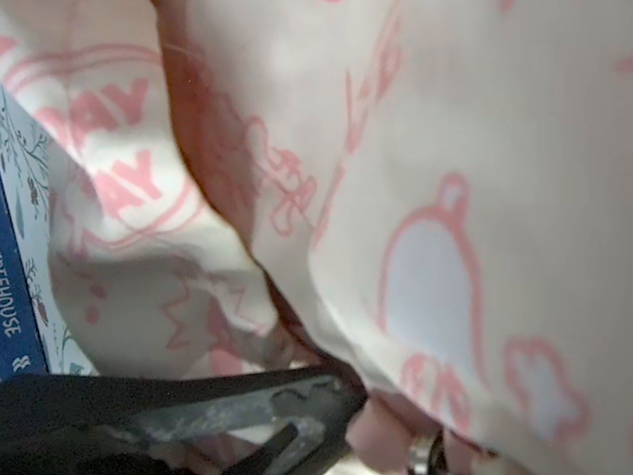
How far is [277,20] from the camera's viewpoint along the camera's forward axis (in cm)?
10.6

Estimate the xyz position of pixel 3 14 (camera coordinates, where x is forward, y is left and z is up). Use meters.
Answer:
(0.118, 0.054, 0.038)

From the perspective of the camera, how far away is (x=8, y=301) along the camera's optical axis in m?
0.35

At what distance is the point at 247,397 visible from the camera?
0.380 feet

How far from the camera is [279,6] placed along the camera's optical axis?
106 millimetres

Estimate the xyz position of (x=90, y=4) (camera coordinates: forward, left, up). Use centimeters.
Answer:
(11.6, 4.0, 4.1)

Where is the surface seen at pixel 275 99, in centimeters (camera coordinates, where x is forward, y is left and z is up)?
(11.2, 0.7, 2.5)

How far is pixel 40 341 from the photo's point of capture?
361 millimetres

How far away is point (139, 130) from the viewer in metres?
0.11

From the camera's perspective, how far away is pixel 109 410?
120 millimetres

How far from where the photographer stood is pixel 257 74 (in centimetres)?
11.5

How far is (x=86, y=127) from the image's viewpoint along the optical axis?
0.385ft
